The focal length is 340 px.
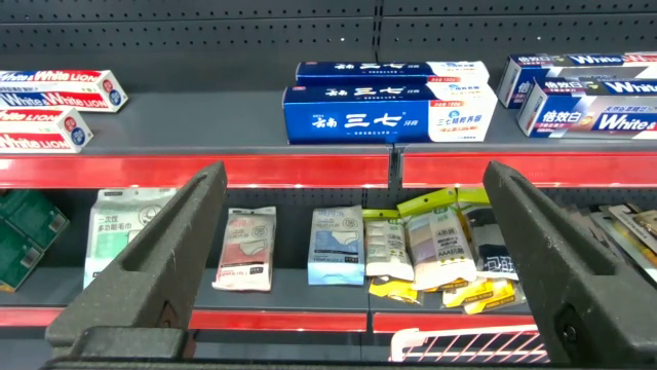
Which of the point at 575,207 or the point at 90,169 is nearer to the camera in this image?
the point at 90,169

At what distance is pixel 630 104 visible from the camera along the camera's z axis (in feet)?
1.194

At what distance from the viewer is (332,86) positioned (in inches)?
15.00

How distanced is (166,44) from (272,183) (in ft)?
1.323

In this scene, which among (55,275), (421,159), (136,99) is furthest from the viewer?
(55,275)

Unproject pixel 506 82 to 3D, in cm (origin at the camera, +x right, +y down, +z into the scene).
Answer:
(23.8, -13.4, 44.0)

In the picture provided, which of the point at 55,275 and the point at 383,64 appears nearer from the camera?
the point at 383,64

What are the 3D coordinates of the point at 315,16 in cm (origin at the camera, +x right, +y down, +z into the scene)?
(-1.5, -28.7, 57.5)

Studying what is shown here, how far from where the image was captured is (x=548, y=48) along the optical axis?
0.587m

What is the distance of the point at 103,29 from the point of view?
23.67 inches

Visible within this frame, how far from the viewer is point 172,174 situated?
1.311 feet

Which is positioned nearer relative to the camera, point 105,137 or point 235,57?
point 105,137

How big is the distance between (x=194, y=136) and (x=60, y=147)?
0.493 feet

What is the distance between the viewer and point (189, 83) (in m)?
0.532

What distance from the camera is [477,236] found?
70.2 cm

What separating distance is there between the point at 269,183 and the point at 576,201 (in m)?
0.808

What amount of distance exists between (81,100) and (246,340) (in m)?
0.804

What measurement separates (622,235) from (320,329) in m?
0.713

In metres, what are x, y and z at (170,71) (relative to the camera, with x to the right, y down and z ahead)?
(-0.259, -0.193, 0.572)

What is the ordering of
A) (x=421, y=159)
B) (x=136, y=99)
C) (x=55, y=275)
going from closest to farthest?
1. (x=421, y=159)
2. (x=136, y=99)
3. (x=55, y=275)

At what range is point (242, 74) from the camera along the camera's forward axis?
54.8cm

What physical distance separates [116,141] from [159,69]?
0.226m

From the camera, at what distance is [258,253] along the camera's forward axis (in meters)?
0.752
